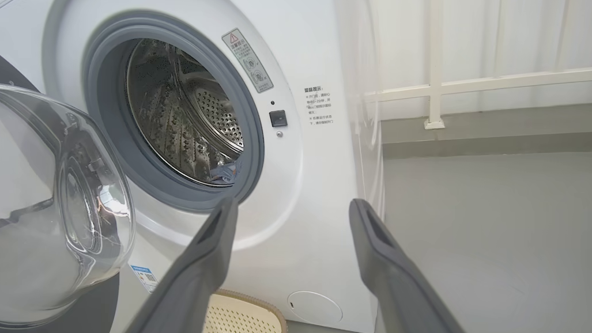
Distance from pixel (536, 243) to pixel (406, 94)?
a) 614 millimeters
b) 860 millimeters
a
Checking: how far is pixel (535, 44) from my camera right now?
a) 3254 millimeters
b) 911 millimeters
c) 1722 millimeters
b
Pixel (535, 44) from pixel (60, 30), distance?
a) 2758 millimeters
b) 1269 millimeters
b
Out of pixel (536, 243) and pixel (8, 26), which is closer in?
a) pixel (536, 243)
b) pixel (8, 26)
b
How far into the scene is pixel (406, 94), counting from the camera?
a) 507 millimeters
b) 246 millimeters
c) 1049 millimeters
c
